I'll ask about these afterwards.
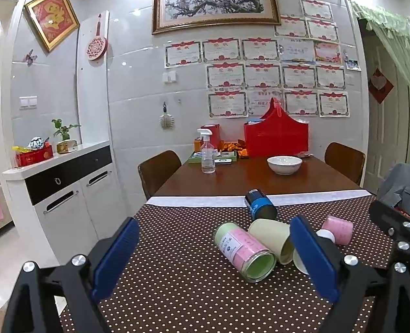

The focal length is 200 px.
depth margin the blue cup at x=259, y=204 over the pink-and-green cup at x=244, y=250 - 17 cm
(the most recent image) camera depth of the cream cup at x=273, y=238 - 35 cm
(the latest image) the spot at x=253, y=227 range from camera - 41 cm
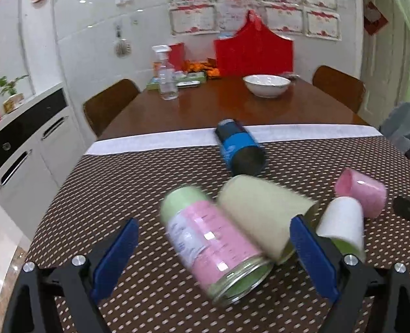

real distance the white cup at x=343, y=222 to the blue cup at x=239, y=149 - 19 cm
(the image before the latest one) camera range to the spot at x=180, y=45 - 133 cm
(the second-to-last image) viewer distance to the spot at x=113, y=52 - 142 cm
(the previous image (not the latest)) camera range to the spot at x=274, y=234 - 36 cm
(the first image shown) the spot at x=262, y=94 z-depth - 134 cm
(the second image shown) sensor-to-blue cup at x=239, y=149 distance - 31 cm
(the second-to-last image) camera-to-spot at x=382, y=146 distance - 169 cm
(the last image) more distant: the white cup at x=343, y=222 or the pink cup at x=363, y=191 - the pink cup
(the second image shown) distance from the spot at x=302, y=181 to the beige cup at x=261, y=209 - 16 cm
